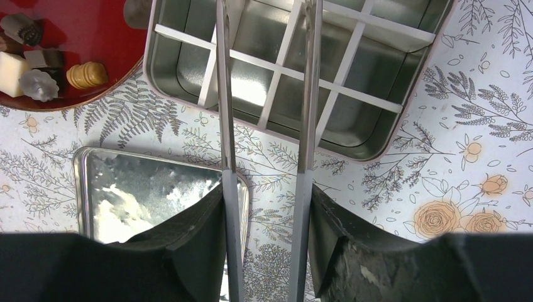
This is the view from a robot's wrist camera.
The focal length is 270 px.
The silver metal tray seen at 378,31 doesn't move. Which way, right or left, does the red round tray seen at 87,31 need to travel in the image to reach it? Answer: right
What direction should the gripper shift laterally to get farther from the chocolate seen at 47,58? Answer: right
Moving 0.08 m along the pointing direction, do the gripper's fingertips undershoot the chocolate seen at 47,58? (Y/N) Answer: Y
